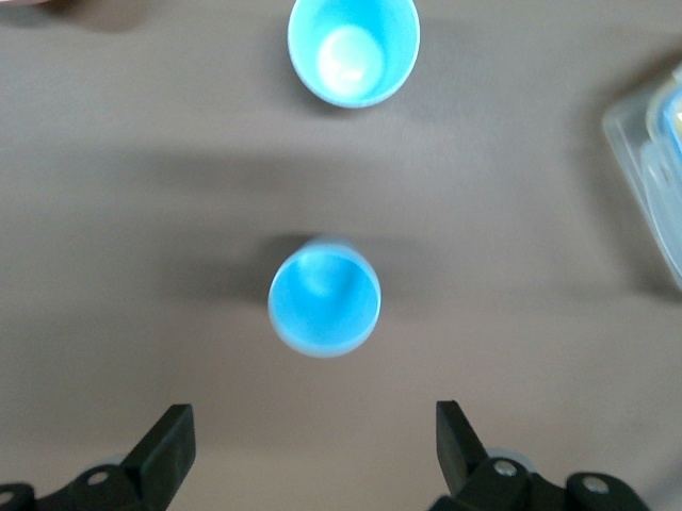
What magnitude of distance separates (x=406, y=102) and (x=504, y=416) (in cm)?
30.8

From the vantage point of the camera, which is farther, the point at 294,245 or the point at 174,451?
the point at 294,245

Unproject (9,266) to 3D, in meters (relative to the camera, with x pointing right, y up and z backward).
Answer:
(-0.292, -0.008, -0.356)

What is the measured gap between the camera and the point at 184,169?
13.29 inches

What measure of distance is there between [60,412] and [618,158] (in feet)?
1.808

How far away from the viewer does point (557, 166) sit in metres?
0.339

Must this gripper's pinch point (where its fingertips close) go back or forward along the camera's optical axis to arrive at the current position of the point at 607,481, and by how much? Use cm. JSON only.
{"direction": "back", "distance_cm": 7.0}

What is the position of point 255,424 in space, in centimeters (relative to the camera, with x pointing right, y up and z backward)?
(-8.6, -16.2, -39.9)

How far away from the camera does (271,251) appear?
0.356 m

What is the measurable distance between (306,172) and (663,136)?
25.5 cm

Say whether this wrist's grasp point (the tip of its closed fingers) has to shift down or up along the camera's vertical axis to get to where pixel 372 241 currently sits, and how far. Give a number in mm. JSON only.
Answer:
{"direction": "up", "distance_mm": 74}

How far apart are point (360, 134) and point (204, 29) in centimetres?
14.3

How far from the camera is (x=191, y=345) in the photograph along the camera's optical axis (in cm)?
37.7

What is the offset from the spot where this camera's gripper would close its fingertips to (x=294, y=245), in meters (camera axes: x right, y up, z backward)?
(-0.031, 0.070, -0.192)

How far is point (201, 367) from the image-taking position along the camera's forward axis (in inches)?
15.07

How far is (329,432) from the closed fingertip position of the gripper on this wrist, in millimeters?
264

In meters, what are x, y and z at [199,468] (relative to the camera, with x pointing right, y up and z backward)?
(-0.145, -0.213, -0.411)

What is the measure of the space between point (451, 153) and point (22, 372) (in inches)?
17.12

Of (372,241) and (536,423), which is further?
(536,423)

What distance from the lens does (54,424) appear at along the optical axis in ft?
1.299

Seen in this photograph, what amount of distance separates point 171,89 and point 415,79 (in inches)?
7.55

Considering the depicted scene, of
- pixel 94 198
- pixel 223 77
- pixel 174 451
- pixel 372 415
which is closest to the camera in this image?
pixel 174 451

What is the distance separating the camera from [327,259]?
1.169ft

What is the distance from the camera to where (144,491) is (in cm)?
11.3

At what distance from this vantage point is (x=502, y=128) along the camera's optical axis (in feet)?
1.087

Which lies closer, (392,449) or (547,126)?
(547,126)

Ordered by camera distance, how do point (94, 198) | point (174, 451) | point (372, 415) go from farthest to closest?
1. point (372, 415)
2. point (94, 198)
3. point (174, 451)
